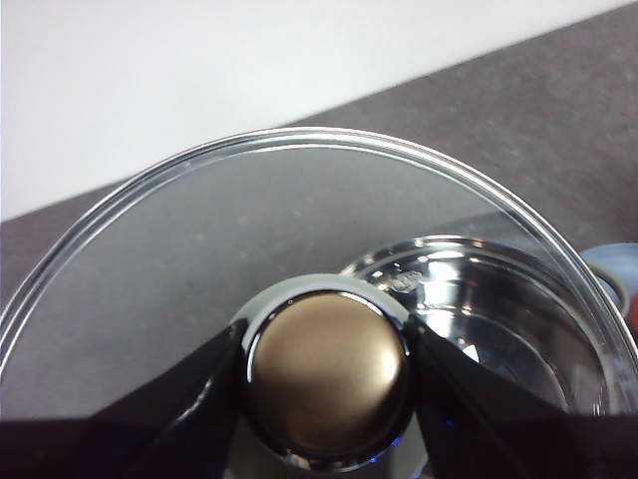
From where this photo was taken, how far away is the surface at (608,411)? Tell me briefly.

Depth: 0.175 meters.

Is the surface at (354,117) further away from the camera than the surface at (374,230)? Return a boolean.

true

Which lies at a shorter distance from the camera: the surface at (226,457) or the surface at (204,125)? Tell me briefly.

The surface at (226,457) is closer.

